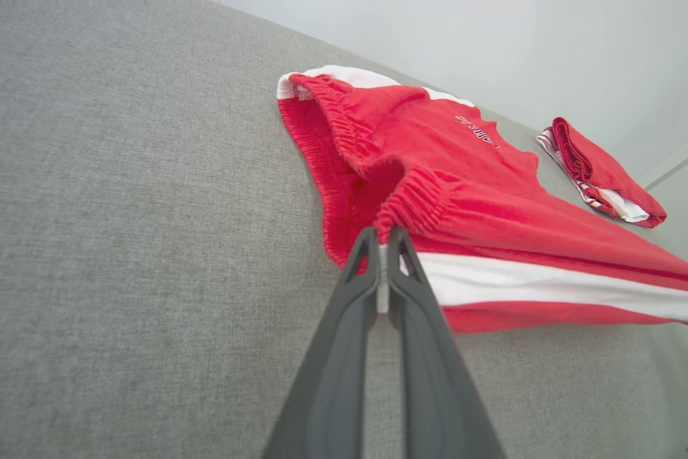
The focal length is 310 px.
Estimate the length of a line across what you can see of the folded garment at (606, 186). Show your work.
Real span: about 19.9 cm
Edges: (547, 127), (647, 227)
Apparent span = sqrt((647 - 547)^2 + (227 - 127)^2) = 141 px
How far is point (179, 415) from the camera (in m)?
0.103
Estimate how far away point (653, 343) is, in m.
0.267
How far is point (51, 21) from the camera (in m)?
0.170
